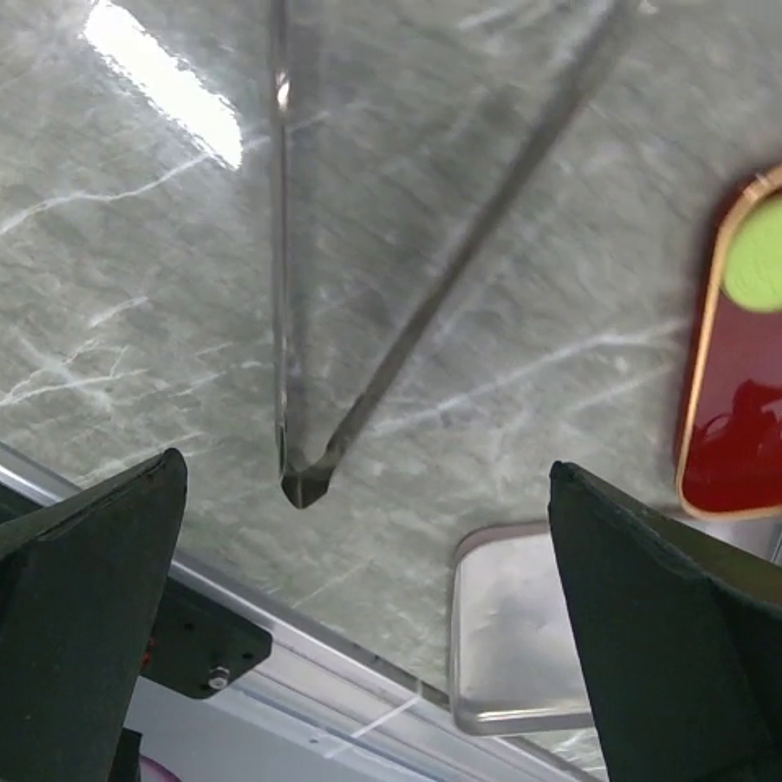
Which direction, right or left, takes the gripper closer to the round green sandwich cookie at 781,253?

right

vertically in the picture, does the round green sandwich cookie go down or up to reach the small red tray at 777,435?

down

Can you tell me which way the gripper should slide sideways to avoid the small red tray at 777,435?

left

